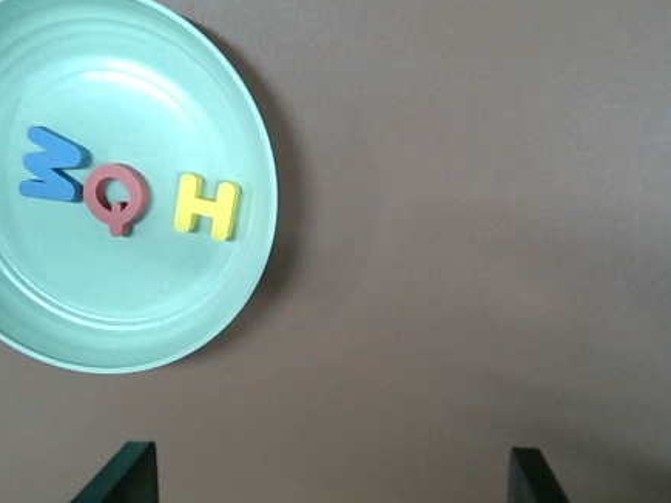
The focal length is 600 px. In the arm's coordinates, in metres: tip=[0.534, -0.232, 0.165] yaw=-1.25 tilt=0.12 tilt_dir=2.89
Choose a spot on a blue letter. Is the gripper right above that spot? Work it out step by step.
Blue letter: pixel (51, 165)
Going straight down, the gripper lands at: (373, 303)
Gap right in the picture ~ -0.170 m
Gap up in the picture ~ 0.080 m
Picture right, in the arm's axes = (cos(yaw), sin(yaw)) = (cos(-1.25), sin(-1.25)) = (0.315, -0.949)
Picture up, in the arm's axes = (-sin(yaw), cos(yaw)) = (0.949, 0.315)
Move = gap right * picture right + gap up * picture up = -0.170 * (0.315, -0.949) + 0.080 * (0.949, 0.315) = (0.022, 0.187) m
Goal = tip + move = (0.534, -0.232) + (0.022, 0.187) = (0.556, -0.045) m
Length of the move = sqrt(0.022**2 + 0.187**2) = 0.188 m
Lined up (within 0.02 m)? 0.188 >= 0.02, so no
